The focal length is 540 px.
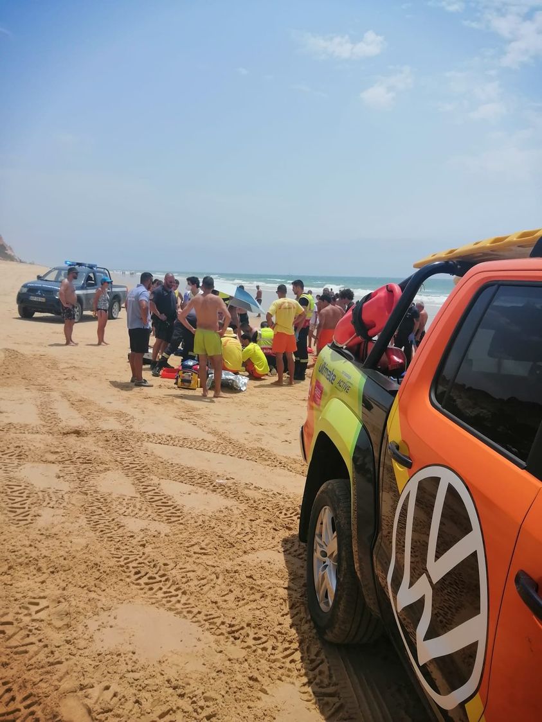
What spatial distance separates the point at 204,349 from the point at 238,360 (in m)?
1.83

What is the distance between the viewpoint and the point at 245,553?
3.57 m

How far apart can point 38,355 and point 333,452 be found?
918 centimetres

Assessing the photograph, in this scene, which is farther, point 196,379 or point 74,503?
point 196,379

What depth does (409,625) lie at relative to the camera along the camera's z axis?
179 cm

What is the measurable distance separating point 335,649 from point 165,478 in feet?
8.26

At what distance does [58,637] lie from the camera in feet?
8.64

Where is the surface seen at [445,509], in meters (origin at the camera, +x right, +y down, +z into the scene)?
(0.53, 0.45, 1.64)

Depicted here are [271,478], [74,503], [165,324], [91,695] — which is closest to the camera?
[91,695]

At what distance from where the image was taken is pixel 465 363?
6.23ft

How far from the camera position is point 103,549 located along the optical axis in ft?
11.5

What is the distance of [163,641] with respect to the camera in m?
2.65

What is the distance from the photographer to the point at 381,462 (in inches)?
87.3

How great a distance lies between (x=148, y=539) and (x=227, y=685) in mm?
1444

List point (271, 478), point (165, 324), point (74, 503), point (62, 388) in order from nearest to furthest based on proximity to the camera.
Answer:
point (74, 503), point (271, 478), point (62, 388), point (165, 324)

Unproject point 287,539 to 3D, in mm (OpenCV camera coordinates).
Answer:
(118, 1261, 3816)

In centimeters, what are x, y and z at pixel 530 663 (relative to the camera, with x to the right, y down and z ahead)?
(56, 65, 117)

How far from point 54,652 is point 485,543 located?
2.13 m

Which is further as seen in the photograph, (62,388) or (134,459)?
(62,388)

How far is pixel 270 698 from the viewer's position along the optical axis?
2.33m

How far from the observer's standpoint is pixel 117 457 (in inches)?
207

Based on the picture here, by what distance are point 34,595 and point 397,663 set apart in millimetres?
1944
